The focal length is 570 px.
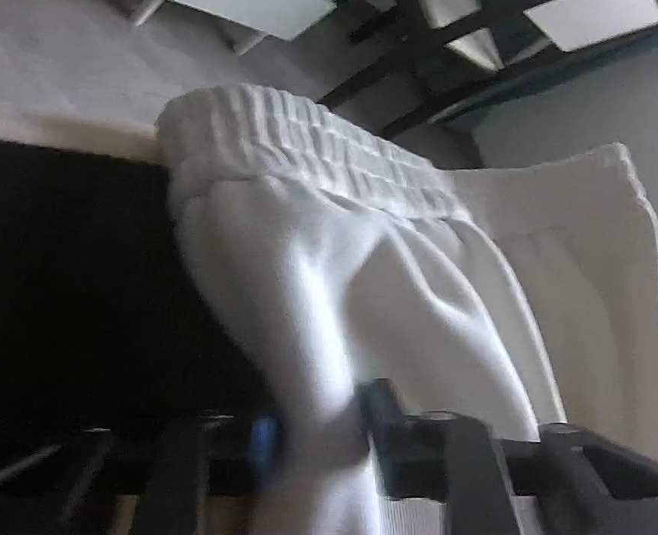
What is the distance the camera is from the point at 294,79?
1440mm

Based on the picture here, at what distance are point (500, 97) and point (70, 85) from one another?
1.457m

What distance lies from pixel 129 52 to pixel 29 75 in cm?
24.5

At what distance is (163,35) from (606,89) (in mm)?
1425

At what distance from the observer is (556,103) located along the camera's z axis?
1801mm

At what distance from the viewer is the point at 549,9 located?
1.080 m

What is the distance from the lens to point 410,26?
3.962 feet

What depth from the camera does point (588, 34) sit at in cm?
122.4

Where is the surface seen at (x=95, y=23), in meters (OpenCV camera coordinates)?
(-0.480, -0.498, 1.014)

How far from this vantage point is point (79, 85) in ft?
3.125

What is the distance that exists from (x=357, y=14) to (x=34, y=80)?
4.052 feet

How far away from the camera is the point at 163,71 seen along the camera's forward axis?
1.114 m

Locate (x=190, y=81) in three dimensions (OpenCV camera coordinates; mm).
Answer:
(-302, -405, 1166)

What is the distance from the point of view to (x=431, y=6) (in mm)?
1193

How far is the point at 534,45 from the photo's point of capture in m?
1.514

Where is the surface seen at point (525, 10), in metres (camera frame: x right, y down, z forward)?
(0.425, -0.552, 1.079)
